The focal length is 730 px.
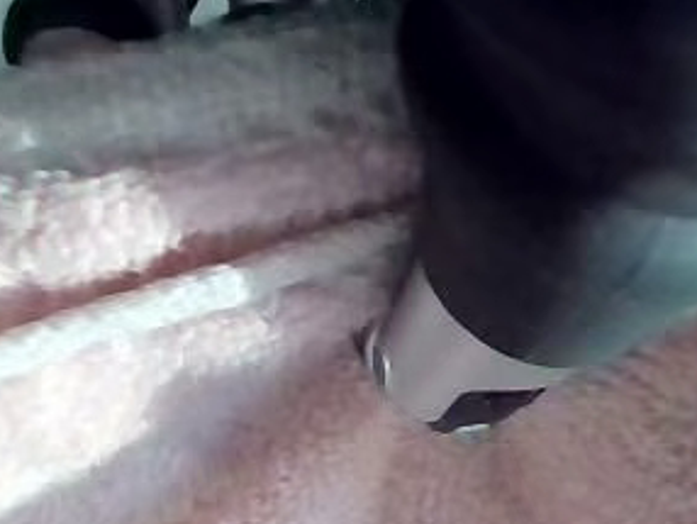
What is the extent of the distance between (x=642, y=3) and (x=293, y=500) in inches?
3.24

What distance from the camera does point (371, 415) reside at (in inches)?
4.26

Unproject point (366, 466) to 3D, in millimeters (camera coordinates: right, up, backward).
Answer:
(3, -30, -109)

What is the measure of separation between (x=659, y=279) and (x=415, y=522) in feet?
0.194

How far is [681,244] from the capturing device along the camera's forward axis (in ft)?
0.227

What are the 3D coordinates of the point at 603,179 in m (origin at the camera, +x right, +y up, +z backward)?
(0.024, 0.008, -0.067)

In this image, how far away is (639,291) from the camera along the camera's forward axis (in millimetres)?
72

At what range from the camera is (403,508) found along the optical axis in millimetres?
111

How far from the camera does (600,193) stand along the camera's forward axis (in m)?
0.069

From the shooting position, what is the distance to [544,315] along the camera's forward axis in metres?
0.073

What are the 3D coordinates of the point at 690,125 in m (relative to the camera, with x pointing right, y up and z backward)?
(0.028, 0.011, -0.058)

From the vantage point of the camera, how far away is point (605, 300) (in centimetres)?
7.3

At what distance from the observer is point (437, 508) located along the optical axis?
111 millimetres

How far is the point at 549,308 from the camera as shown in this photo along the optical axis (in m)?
0.073
